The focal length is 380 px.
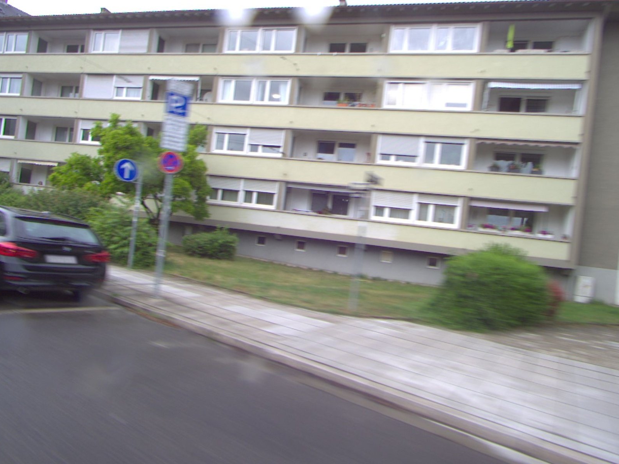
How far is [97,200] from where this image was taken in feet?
44.6

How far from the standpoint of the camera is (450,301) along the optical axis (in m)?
8.19

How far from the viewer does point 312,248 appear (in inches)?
816

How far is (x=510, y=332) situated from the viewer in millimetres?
8059

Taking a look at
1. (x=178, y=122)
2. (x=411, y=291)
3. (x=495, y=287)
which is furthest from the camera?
(x=411, y=291)

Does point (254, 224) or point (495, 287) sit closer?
point (495, 287)

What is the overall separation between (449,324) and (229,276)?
6593 millimetres

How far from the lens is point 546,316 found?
921 cm

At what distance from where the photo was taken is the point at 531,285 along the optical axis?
8453 millimetres

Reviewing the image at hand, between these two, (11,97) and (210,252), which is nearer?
(210,252)

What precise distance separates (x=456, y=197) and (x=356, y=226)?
500cm

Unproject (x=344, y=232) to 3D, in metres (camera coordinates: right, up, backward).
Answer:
(1.81, 0.00, -19.47)

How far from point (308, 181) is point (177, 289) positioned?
12.6m

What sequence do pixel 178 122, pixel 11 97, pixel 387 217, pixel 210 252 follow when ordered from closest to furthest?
pixel 178 122
pixel 210 252
pixel 387 217
pixel 11 97

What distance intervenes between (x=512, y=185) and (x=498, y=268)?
10828 millimetres

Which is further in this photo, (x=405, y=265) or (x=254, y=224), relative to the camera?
(x=254, y=224)

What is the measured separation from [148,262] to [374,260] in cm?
1160

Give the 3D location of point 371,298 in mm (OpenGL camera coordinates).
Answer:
(1697, -1750, -10325)

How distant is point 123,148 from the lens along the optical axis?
16.2 meters

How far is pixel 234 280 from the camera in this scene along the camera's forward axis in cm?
1078

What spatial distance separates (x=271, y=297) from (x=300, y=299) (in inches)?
26.3

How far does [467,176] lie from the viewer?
58.7 feet

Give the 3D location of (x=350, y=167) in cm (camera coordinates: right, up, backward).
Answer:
(211, 317, -1962)
